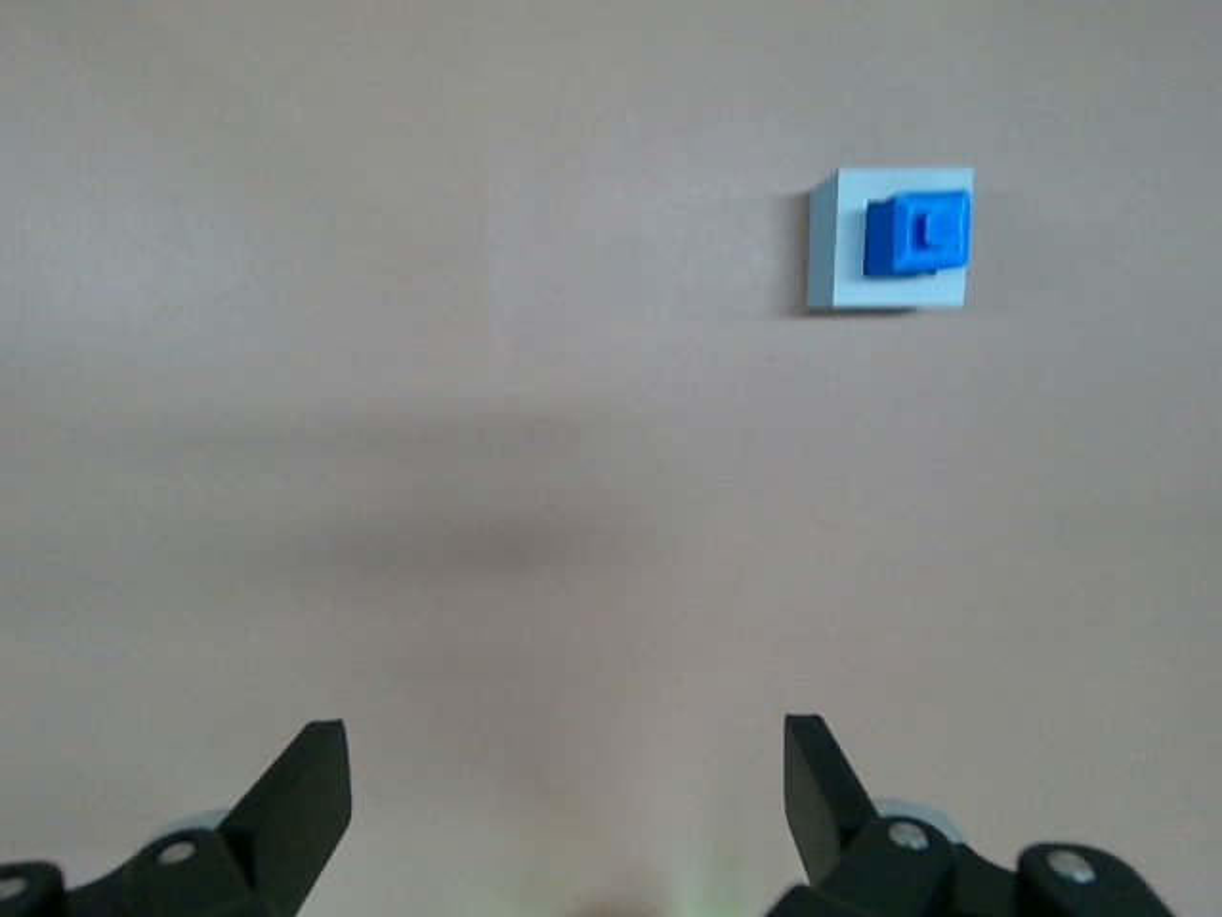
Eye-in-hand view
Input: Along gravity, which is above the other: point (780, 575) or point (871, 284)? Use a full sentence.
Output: The one that's higher is point (871, 284).
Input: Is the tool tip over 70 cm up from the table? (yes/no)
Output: no
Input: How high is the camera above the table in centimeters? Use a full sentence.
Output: The camera is 59.9 cm above the table.
